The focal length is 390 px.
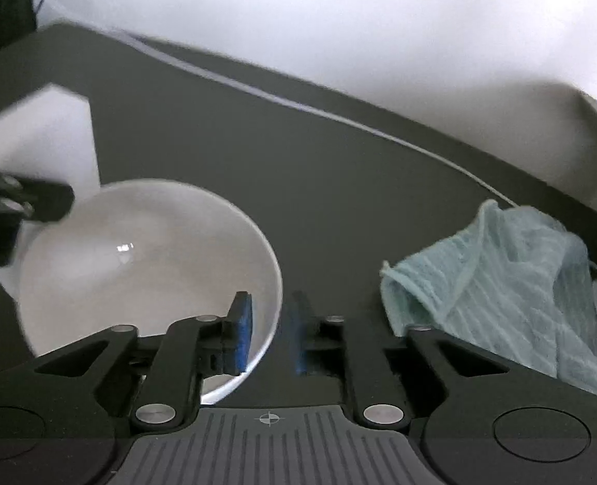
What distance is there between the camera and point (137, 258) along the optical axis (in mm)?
164

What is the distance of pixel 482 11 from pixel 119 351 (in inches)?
16.69

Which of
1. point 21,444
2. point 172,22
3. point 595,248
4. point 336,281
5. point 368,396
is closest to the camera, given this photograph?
point 21,444

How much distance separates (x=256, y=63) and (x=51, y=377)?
42.9 cm

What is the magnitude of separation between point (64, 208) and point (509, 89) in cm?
43.0

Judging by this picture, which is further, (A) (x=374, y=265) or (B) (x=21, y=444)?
(A) (x=374, y=265)

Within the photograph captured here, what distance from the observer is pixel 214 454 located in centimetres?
5.0

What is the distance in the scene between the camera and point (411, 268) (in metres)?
0.238

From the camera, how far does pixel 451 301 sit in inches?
9.40

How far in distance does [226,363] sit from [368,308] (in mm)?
149

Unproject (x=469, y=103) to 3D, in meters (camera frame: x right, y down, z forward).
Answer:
(0.196, -0.154, 0.383)

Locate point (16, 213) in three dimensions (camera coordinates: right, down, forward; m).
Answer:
(-0.080, -0.007, 0.087)

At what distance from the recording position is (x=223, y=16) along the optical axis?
38.6cm

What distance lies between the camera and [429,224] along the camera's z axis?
0.301 m

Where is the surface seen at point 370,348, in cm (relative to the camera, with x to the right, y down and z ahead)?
(1.6, 2.4, 8.2)

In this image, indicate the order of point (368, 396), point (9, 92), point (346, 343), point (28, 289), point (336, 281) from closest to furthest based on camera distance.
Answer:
1. point (368, 396)
2. point (346, 343)
3. point (28, 289)
4. point (336, 281)
5. point (9, 92)

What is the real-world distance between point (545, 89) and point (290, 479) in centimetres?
45.7

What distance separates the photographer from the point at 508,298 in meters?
0.253

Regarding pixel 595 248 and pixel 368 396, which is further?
pixel 595 248

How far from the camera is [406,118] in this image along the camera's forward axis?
417mm

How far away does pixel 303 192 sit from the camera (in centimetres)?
28.9

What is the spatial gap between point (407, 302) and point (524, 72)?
1.006 feet

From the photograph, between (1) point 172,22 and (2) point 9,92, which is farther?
(1) point 172,22
